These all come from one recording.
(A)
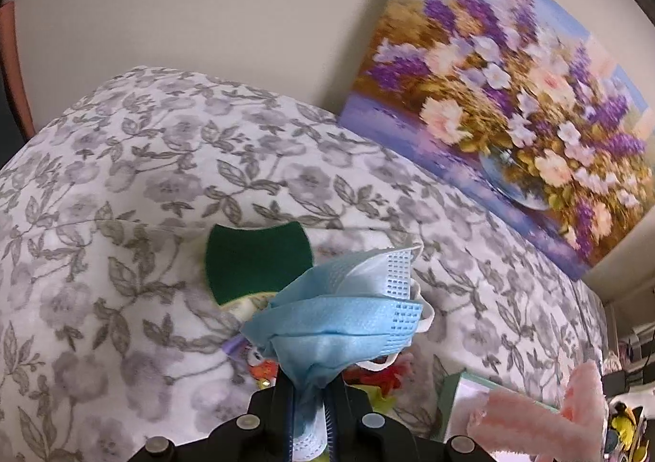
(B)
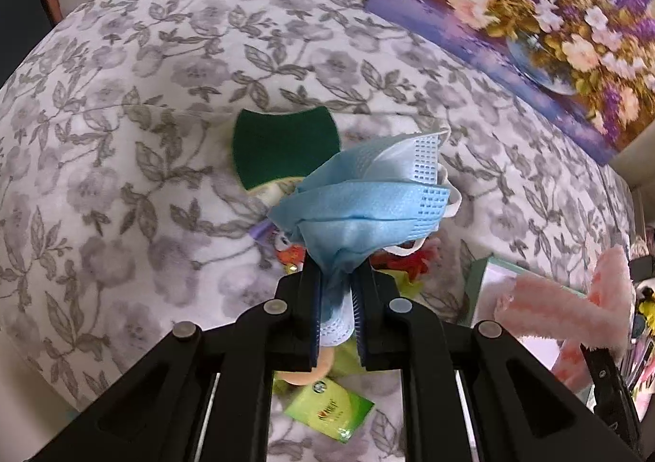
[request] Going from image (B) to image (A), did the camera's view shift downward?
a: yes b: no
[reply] b
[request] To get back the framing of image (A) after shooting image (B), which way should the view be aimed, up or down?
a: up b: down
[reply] a
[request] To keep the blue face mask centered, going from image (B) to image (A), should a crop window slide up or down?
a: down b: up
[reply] a
